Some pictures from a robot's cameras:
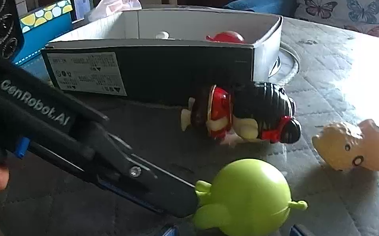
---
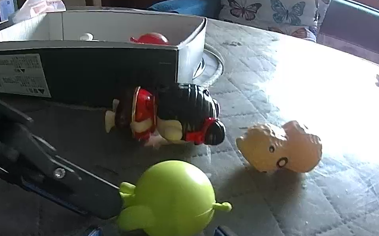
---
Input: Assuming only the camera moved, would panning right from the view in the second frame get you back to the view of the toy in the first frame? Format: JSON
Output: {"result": "no"}
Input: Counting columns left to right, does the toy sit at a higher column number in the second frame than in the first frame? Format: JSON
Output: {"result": "no"}
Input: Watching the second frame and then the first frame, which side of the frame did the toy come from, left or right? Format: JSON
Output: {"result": "left"}
